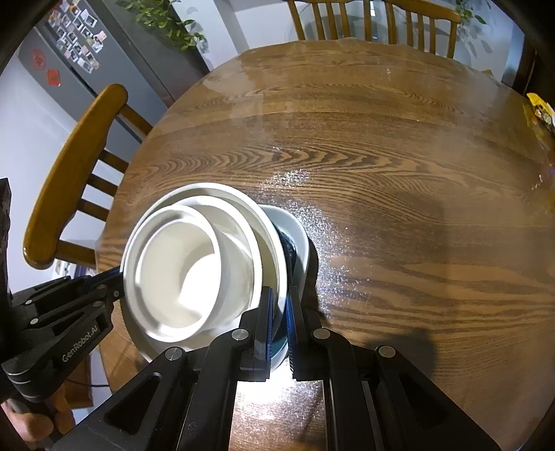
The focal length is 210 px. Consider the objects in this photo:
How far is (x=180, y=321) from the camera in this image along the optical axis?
13.3 centimetres

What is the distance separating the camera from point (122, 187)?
304 mm

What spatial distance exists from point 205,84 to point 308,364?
1.635 feet

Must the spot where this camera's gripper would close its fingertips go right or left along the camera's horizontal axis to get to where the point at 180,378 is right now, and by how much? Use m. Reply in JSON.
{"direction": "left", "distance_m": 0.033}

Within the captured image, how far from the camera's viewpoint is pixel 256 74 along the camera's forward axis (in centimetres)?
31.8

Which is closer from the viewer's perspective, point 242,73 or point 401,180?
point 401,180

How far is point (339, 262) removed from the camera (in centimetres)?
17.6

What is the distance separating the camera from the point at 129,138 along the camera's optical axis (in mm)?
1041

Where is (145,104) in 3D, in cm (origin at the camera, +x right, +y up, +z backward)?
(-67.6, 69.1, -80.6)

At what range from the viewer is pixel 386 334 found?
0.476 ft

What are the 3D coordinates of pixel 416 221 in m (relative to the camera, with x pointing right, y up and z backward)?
(0.131, 0.014, -0.169)

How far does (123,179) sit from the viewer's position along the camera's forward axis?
1.023 feet

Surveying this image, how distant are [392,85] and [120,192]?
0.489 metres

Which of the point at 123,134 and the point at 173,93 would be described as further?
the point at 123,134

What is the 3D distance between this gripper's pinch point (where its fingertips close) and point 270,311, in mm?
33

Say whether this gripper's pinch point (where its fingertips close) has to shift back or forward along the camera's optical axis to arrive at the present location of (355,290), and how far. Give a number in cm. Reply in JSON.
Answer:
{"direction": "forward", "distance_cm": 3.5}

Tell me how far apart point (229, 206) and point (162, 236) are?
0.188 feet

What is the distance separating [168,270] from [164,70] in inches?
45.50

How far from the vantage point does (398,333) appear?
143mm

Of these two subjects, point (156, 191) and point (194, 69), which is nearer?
point (156, 191)

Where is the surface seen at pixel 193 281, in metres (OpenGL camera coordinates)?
(-0.064, -0.034, -0.156)

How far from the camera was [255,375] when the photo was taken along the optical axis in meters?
0.066

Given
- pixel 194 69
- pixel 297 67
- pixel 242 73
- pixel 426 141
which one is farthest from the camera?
pixel 194 69

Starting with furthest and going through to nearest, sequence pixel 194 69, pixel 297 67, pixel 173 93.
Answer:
1. pixel 194 69
2. pixel 173 93
3. pixel 297 67

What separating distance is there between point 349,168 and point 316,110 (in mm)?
106

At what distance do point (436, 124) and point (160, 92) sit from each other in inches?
44.34

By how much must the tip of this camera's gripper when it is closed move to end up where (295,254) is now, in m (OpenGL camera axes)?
(0.014, 0.023, -0.035)
